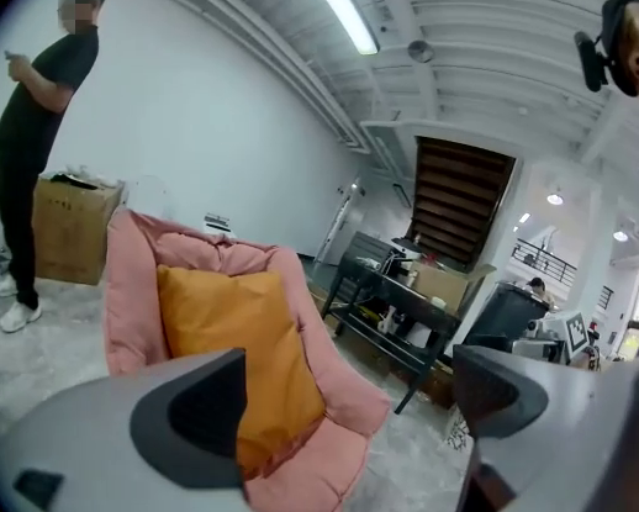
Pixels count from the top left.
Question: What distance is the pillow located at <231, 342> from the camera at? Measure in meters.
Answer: approx. 0.407 meters

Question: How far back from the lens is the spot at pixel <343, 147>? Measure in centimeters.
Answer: approx. 310.2 centimeters

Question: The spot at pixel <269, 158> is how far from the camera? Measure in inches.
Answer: approx. 92.9 inches

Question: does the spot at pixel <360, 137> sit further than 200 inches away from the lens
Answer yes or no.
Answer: no

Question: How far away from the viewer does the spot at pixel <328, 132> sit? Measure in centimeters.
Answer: approx. 276.1 centimeters

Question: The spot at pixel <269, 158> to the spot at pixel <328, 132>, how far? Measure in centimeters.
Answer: approx. 115.2 centimeters

